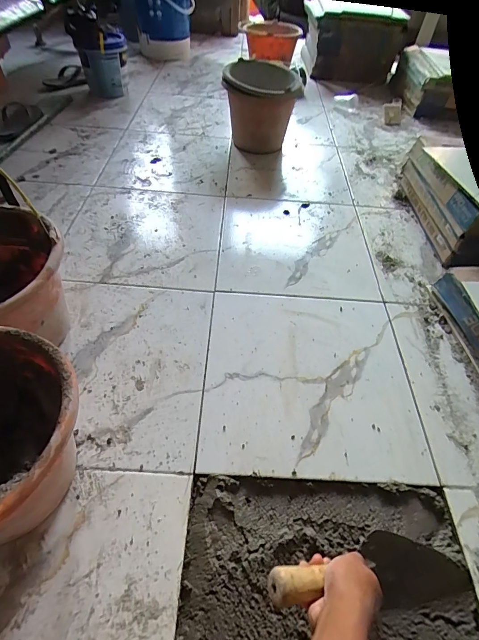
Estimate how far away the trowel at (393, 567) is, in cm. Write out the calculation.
Edges: (268, 575), (468, 575)
True span ~ 25.5 cm
Apparent span = 468 - 268 = 200 px
Focal length ~ 340 px
Depth = focal length * true span / apparent span = 340 * 25.5 / 200 = 43.4 cm
